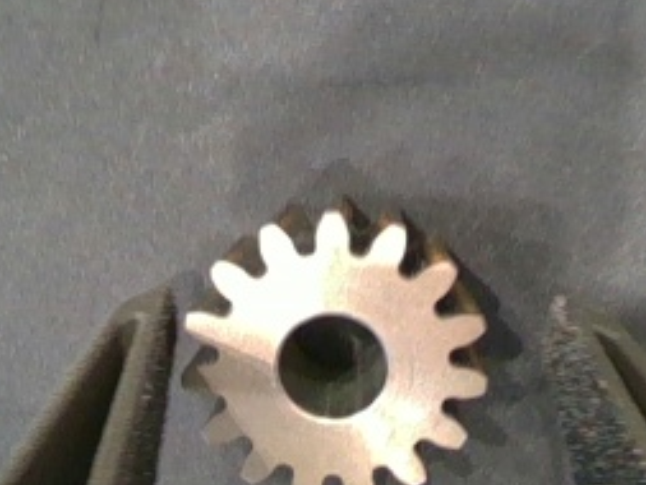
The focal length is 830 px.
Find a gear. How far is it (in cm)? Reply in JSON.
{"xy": [338, 371], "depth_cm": 13.1}
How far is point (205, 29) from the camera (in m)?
0.12
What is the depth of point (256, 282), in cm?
11.5
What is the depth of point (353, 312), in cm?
11.5
